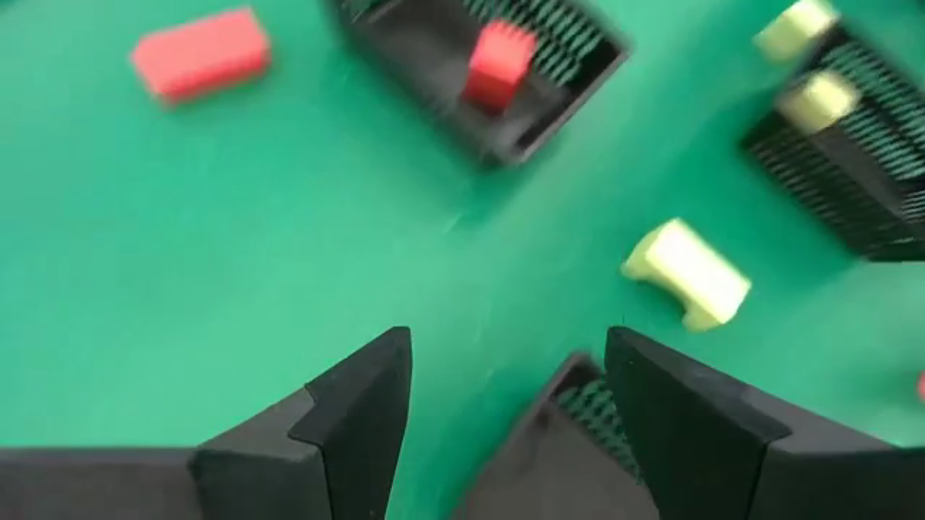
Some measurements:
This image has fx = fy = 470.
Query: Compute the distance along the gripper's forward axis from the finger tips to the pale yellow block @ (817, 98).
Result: 10.3 inches
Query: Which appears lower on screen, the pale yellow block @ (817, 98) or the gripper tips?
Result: the gripper tips
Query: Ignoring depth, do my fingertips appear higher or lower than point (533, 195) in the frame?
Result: lower
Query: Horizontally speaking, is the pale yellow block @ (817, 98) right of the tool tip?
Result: yes
